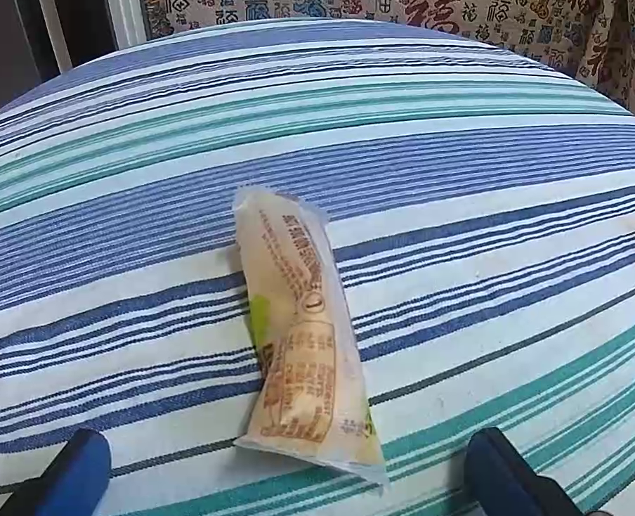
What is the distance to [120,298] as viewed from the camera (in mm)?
133

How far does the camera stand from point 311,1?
704 millimetres

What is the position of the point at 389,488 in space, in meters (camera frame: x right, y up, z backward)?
(0.019, -0.057, -0.097)

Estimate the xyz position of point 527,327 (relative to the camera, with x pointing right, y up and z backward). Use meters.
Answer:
(0.072, -0.022, -0.133)

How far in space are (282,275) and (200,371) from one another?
0.118 ft

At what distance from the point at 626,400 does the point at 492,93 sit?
21.8 centimetres

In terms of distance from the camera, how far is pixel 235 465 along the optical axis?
3.88 inches

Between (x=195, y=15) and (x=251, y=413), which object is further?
(x=195, y=15)

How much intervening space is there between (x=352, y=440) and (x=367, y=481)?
1.4cm

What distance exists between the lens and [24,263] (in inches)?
5.56

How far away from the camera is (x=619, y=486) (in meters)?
0.094

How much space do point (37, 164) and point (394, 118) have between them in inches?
7.49

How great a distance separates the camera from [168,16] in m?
0.681

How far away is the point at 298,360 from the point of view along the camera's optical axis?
0.104 metres

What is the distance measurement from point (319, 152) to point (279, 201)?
65mm

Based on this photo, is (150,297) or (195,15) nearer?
(150,297)

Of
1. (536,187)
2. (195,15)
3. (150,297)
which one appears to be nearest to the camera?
(150,297)

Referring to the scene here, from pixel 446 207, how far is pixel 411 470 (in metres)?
0.108

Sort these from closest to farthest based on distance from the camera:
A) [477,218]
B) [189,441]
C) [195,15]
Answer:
[189,441] < [477,218] < [195,15]

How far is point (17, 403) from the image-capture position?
0.338 feet

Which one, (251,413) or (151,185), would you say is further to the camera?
(151,185)

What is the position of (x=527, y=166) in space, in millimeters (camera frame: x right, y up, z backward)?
(110, 50, -203)

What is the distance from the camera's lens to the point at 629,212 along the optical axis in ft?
0.617
